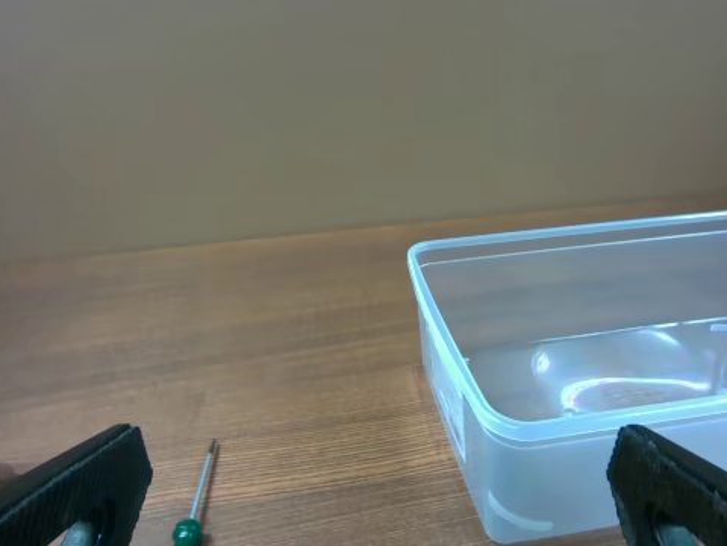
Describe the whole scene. A clear plastic bin with no lid sits on the right side of a brown wood-grain surface, and it looks empty. A small screwdriver with a green handle lies toward the lower left. Two dark gripper fingers show at the bottom corners, and a plain beige wall is behind.
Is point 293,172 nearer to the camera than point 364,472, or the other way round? point 364,472
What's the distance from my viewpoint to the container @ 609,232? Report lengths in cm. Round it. 35 cm
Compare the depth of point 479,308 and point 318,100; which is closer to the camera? point 479,308
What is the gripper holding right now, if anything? Nothing, it is open and empty.
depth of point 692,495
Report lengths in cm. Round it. 7 cm
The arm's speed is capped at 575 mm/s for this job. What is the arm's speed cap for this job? The arm's speed is capped at 575 mm/s.
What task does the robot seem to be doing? Possibly putting a screwdriver into a bin.
